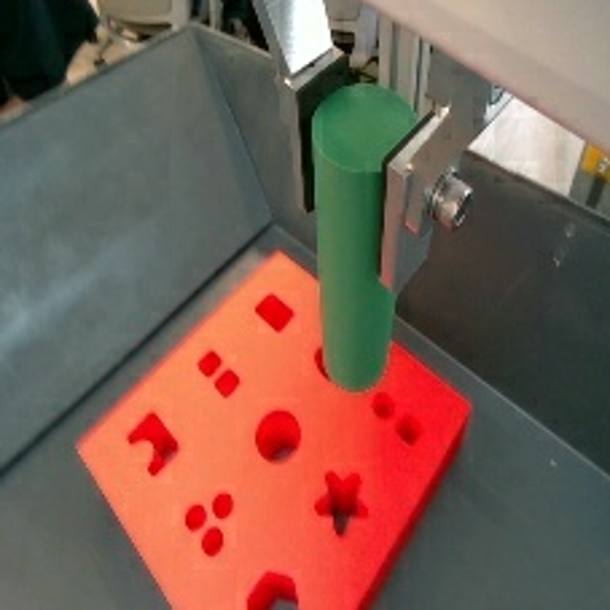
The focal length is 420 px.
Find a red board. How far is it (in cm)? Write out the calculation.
Location: (251, 487)
Edges: (148, 375), (386, 569)
Span in pixels = √((386 - 148)² + (569 - 375)²) = 307 px
Real span ≈ 23.2 cm
Depth = focal length · real span / span in pixels = 420 · 23.2 / 307 = 31.7 cm
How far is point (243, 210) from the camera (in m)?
0.52
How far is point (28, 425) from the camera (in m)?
0.39
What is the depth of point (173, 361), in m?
0.38
